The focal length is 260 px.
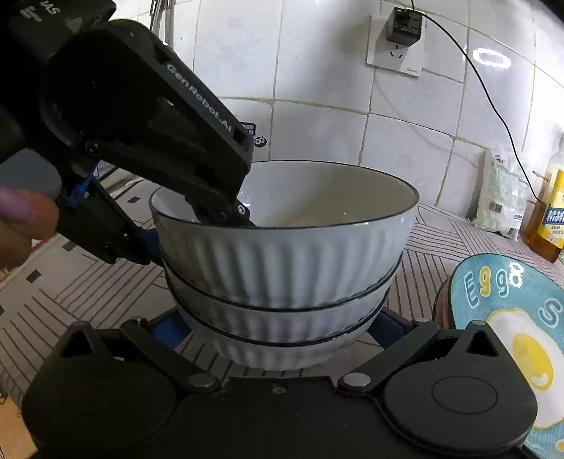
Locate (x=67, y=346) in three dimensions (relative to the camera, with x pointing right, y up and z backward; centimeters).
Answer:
(-6.7, -3.2, -5.8)

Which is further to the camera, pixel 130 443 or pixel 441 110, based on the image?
pixel 441 110

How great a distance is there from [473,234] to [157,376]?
0.438 m

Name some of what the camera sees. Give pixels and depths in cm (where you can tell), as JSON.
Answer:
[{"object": "white bag", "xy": [501, 198], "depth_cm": 31.4}, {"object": "egg plate", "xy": [511, 318]}, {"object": "yellow-labelled oil bottle", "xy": [553, 219]}, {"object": "wall socket", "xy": [398, 46], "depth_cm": 28.4}, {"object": "white tiled wall", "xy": [317, 71], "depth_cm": 34.5}]

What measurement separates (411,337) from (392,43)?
41.1 centimetres

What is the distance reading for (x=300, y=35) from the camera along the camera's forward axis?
1.036 feet

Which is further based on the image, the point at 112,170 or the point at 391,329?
the point at 112,170

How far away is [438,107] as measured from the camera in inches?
12.77

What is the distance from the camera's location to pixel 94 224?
0.417 ft

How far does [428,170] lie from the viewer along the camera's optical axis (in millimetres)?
384

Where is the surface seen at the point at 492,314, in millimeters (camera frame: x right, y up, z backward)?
(198, -65, -181)

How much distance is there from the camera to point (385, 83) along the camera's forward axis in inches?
12.96

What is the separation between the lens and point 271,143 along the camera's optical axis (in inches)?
16.77

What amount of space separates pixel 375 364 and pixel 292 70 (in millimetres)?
422

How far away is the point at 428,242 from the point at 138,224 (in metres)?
0.350

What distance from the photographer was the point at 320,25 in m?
0.300

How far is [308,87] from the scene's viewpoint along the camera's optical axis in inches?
14.28
